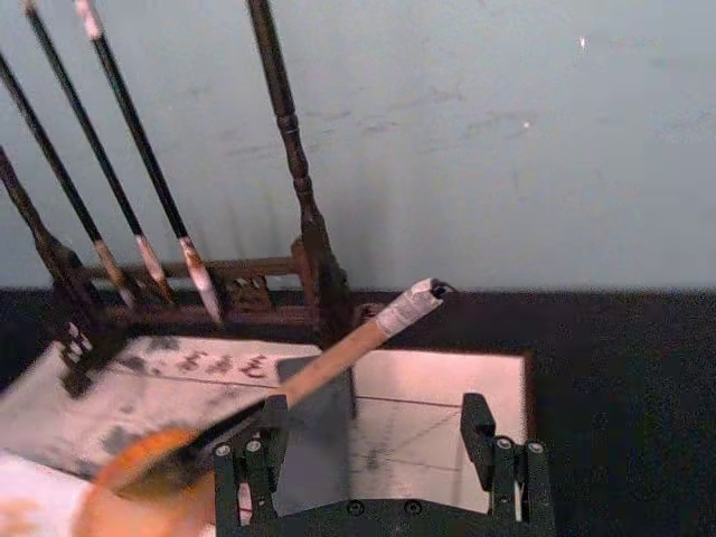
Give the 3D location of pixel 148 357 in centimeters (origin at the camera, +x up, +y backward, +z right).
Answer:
(-8.8, -43.5, -20.6)

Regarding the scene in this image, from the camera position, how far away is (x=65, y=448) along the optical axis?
1.178 ft

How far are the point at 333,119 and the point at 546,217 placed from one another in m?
0.200

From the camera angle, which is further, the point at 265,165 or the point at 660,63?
the point at 265,165

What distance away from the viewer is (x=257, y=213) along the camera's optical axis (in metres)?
0.457

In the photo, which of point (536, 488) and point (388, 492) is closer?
point (536, 488)

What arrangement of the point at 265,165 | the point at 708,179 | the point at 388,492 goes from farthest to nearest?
the point at 265,165, the point at 708,179, the point at 388,492

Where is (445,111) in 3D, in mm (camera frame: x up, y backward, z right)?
(125, -348, 71)

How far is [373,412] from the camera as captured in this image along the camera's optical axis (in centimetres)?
32.4

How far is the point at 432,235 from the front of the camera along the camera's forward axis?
41.3 centimetres

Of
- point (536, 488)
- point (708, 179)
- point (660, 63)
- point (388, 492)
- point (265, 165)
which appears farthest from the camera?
point (265, 165)

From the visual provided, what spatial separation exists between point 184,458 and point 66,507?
0.315ft

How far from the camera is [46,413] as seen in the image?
397 millimetres

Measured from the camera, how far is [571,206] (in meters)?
0.361

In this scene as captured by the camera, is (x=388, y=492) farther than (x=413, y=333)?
No

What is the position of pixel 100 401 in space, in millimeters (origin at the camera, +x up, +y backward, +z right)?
(-120, -397, -232)

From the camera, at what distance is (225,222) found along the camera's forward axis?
475mm

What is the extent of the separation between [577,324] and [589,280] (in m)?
0.054

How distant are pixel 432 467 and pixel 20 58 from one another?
53.2 centimetres

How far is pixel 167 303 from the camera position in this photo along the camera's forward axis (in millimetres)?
384

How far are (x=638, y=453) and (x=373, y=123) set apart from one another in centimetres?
30.1

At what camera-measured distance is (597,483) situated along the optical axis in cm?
25.4

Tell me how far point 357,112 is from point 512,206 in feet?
0.505
